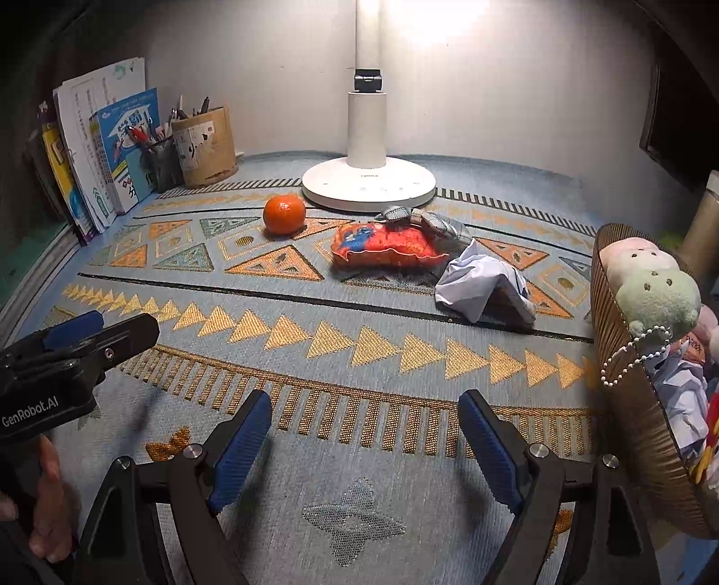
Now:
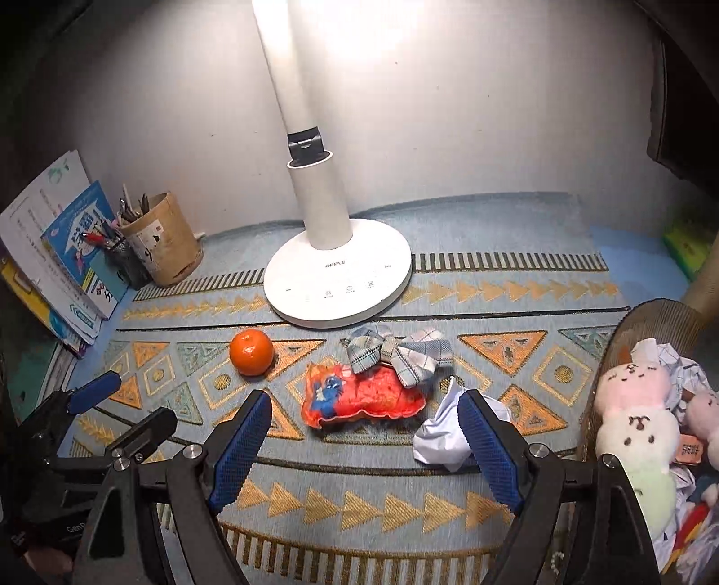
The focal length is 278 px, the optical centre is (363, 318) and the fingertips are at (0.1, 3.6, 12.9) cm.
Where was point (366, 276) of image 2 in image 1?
[397, 185]
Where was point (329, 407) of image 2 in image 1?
[359, 244]
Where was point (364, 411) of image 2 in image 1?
[393, 250]
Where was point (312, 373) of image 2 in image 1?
[343, 228]
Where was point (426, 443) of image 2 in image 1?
[450, 284]
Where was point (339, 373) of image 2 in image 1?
[372, 225]
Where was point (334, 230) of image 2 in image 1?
[373, 155]
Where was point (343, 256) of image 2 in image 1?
[377, 173]
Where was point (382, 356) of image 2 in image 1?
[412, 216]
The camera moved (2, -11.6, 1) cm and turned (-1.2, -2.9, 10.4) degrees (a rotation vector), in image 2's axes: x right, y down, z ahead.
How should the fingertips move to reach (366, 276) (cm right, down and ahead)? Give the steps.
Match in image 1: (397, 185)
Lens distortion: too large to triangulate
Depth by eye ~ 26.0 cm
Right of the camera = (x - centre x) * depth / focal length = (366 - 363) * 26.0 / 278 = 0.3 cm
Down from the camera = (y - centre y) * depth / focal length = (276 - 318) * 26.0 / 278 = -3.9 cm
Offset = (right, down, depth) - fingertips = (0.3, -3.9, 26.0) - (0.1, 3.6, 12.9) = (0.2, -7.5, 13.1) cm
Would the fingertips close on that exact spot? no
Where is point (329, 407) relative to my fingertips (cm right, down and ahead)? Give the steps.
Match in image 1: (359, 244)
Lens distortion: small
Corrected for the turn = (359, 244) rotated by (1.2, 2.9, -10.4) degrees = (359, 238)
Disparity in y = 238 - 407 = -169 px
Pixels from centre = 238 - 318 = -80 px
Depth = (focal length * move down - pixels from centre * move ahead) / disparity = (278 * (-11.6) - (-80) * 1) / (-169) = (-3224.8 - (-80)) / (-169) = -3144.8 / (-169) = 18.6 cm
Right of the camera = (x - centre x) * depth / focal length = (329 - 363) * 18.6 / 278 = -2.3 cm
Down from the camera = (y - centre y) * depth / focal length = (407 - 318) * 18.6 / 278 = 6.0 cm
Offset = (right, down, depth) - fingertips = (-2.3, 6.0, 18.6) - (0.1, 3.6, 12.9) = (-2.4, 2.4, 5.7) cm
Would the fingertips close on that exact spot? no
